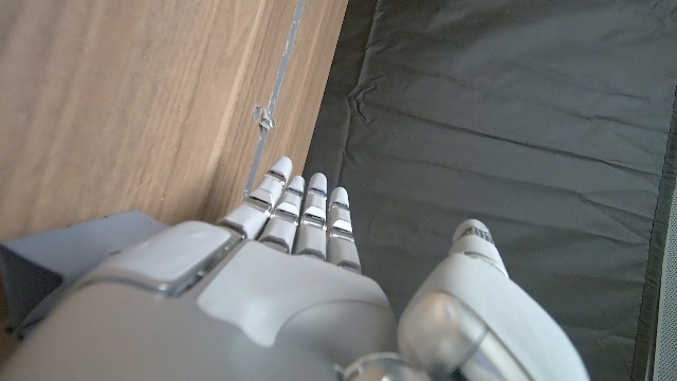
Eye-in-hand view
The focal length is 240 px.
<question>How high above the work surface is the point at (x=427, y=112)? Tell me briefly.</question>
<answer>Its height is 24.8 cm.</answer>
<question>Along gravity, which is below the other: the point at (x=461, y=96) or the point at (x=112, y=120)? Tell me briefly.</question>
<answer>The point at (x=112, y=120) is lower.</answer>
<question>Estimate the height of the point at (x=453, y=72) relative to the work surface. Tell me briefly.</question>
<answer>It's 29.1 cm up.</answer>
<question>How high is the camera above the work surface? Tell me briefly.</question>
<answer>It's 11.1 cm up.</answer>
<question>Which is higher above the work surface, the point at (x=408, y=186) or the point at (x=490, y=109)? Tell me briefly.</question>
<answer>It's the point at (x=490, y=109).</answer>
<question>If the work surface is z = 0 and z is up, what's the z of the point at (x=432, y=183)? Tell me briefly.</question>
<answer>Its height is 29.5 cm.</answer>
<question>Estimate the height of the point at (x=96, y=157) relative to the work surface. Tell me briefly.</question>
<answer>It's 0.0 cm up.</answer>
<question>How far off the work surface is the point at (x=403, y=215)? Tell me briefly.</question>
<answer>It's 24.5 cm up.</answer>
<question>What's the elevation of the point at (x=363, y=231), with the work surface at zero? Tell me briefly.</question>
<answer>It's 16.4 cm up.</answer>
